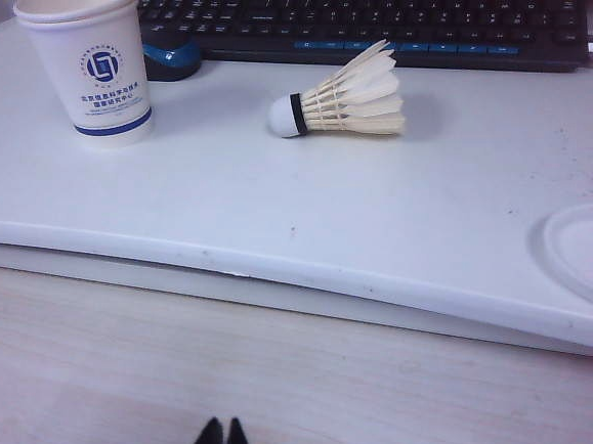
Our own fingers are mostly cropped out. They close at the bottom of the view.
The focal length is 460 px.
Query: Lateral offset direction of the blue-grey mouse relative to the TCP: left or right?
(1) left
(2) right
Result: 1
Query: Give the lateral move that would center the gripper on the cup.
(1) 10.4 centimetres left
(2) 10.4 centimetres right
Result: 1
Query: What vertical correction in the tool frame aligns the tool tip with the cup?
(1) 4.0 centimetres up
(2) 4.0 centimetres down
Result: 1
